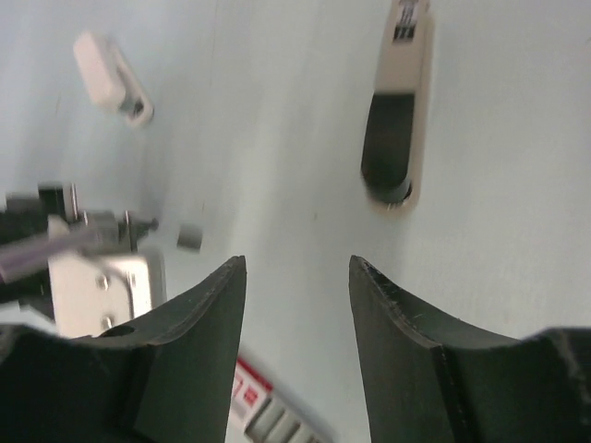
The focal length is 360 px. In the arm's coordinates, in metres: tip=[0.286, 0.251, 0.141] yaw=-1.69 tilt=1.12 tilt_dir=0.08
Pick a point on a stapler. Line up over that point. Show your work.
Stapler: at (397, 120)
Going straight down, the gripper lands at: (363, 276)
Error right in the picture ≈ 0.037 m
Error up in the picture ≈ 0.089 m
Picture right, in the arm's axes = (cos(yaw), sin(yaw)) = (cos(-1.69), sin(-1.69)) = (-0.119, -0.993)
Picture up, in the arm's axes = (-sin(yaw), cos(yaw)) = (0.993, -0.119)
Move = error right × picture right + error up × picture up = 0.037 × (-0.119, -0.993) + 0.089 × (0.993, -0.119) = (0.084, -0.047) m
Target = tip + move = (0.286, 0.251) + (0.084, -0.047) = (0.370, 0.204) m
Length of the move = √(0.084² + (-0.047)²) = 0.096 m
Lined up already (within 0.02 m)? 0.096 ≥ 0.02, so no
